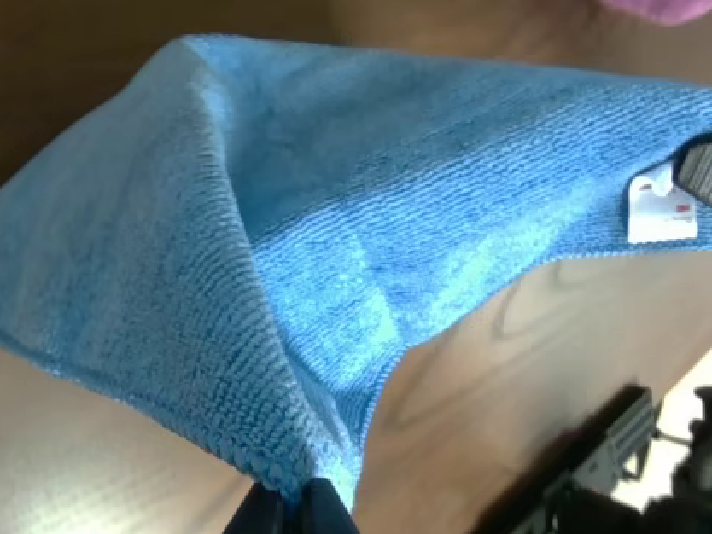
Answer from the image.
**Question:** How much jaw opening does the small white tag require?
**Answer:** 2 centimeters

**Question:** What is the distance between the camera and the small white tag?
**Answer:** 19 centimeters

